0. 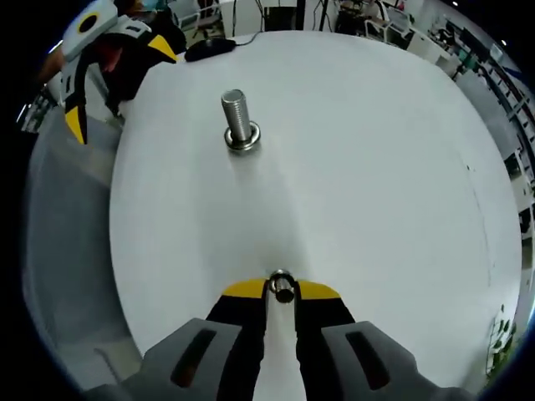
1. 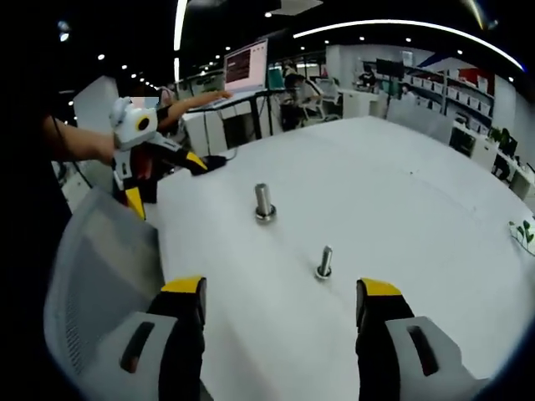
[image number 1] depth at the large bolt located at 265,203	28 centimeters
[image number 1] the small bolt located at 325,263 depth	19 centimeters
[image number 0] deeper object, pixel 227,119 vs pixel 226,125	pixel 226,125
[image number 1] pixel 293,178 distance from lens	39 centimeters
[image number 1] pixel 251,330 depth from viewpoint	16 centimeters
